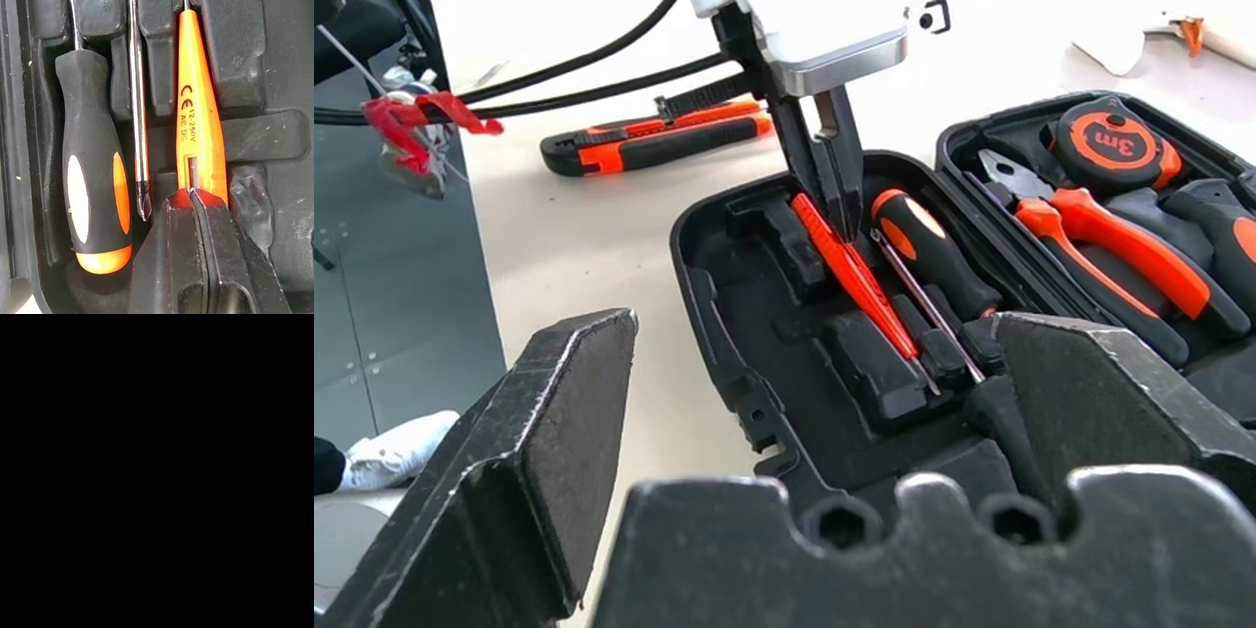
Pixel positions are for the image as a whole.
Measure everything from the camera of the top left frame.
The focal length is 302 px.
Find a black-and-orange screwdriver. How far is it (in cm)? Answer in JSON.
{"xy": [91, 201], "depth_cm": 10.7}
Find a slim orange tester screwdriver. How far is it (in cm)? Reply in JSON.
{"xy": [198, 123], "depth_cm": 10.2}
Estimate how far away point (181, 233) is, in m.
0.069
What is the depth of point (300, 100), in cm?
11.5
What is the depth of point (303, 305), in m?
0.110
